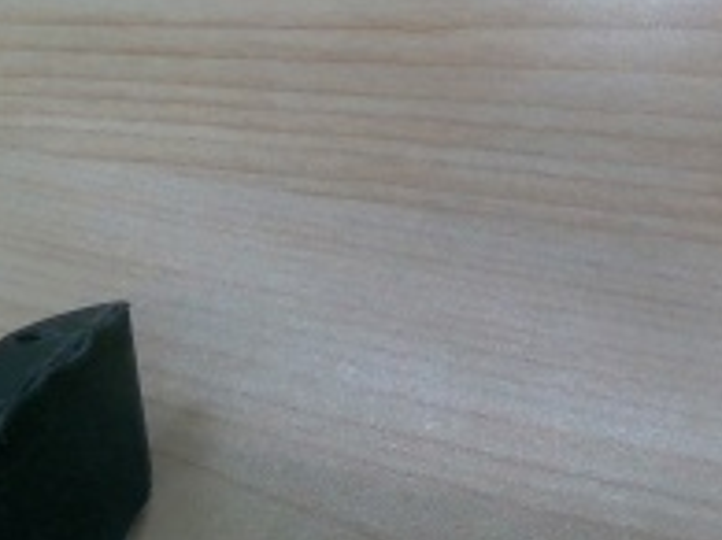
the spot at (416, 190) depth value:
117 millimeters.
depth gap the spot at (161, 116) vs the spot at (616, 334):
26 millimeters.
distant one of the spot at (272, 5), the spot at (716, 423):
The spot at (272, 5).
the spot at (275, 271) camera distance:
113 millimeters.
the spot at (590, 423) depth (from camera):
98 millimeters.
